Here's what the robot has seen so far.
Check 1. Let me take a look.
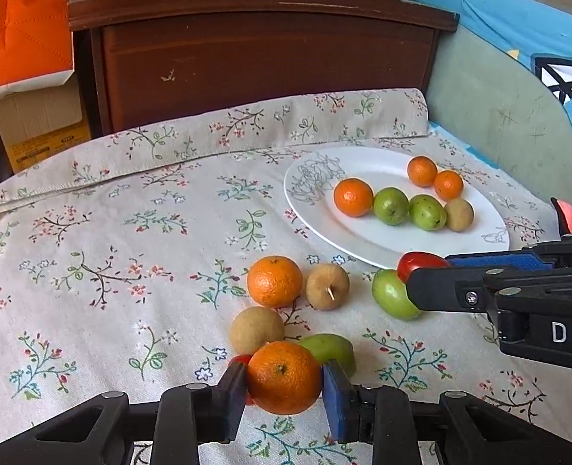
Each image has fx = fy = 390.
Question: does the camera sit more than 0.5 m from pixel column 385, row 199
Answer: No

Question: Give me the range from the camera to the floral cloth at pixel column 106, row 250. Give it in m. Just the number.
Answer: 0.263

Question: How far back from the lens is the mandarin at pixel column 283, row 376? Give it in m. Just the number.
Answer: 0.133

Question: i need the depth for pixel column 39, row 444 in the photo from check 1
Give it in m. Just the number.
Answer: 0.059

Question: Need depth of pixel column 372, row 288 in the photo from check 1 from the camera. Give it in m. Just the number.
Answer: 0.238

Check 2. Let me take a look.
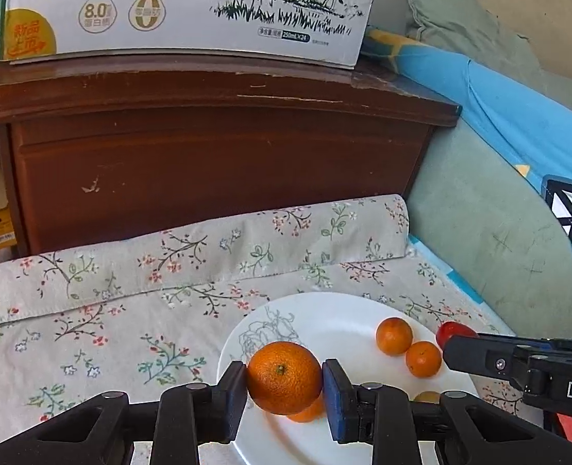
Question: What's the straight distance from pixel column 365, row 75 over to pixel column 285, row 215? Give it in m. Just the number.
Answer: 0.182

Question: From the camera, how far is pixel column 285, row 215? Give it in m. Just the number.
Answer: 0.366

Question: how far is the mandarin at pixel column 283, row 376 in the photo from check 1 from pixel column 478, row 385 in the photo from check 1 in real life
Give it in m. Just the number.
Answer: 0.137

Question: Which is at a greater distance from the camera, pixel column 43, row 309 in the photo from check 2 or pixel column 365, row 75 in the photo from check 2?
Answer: pixel column 365, row 75 in the photo from check 2

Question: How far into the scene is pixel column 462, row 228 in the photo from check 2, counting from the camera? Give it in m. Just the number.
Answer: 0.435

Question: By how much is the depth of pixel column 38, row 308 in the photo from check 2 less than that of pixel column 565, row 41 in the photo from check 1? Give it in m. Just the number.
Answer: 0.070

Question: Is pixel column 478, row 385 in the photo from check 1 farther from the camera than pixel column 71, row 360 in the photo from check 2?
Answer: No

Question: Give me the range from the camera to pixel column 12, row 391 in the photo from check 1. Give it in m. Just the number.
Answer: 0.169

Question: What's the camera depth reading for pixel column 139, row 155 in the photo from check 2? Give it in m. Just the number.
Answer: 0.289

